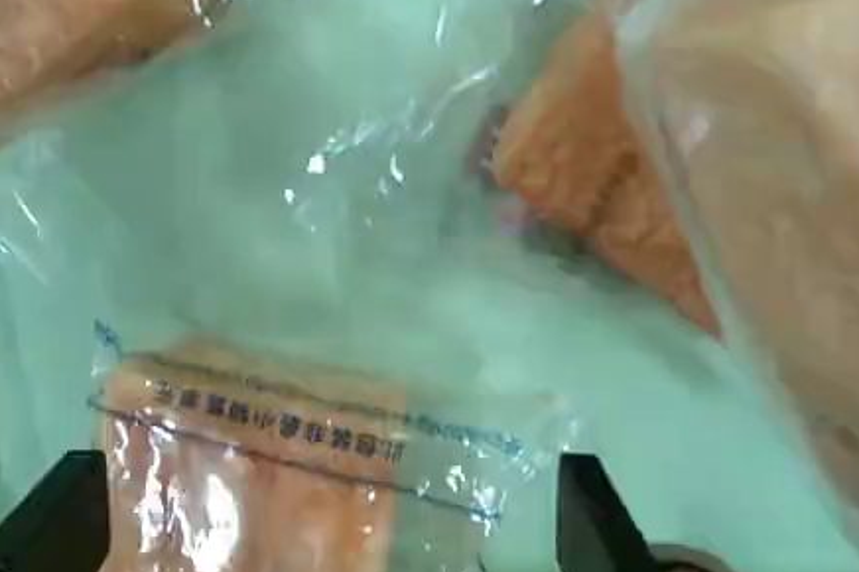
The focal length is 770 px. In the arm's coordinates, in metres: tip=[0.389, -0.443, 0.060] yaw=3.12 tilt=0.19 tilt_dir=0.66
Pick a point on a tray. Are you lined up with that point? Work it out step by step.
Tray: pixel (710, 476)
Going straight down, the gripper lands at: (363, 396)
Error right in the image ≈ 0.090 m
Error up in the image ≈ -0.033 m
Image right, in the arm's axes = (cos(yaw), sin(yaw)) = (cos(3.12), sin(3.12)) = (-1.000, 0.022)
Image up, in the arm's axes = (-sin(yaw), cos(yaw)) = (-0.022, -1.000)
Move = error right * image right + error up * image up = 0.090 * (-1.000, 0.022) + (-0.033) * (-0.022, -1.000) = (-0.089, 0.035) m
Target = tip + move = (0.389, -0.443) + (-0.089, 0.035) = (0.300, -0.408) m
Distance to move = sqrt((-0.089)^2 + 0.035^2) = 0.096 m
Lined up (within 0.02 m)? 0.096 >= 0.02, so no
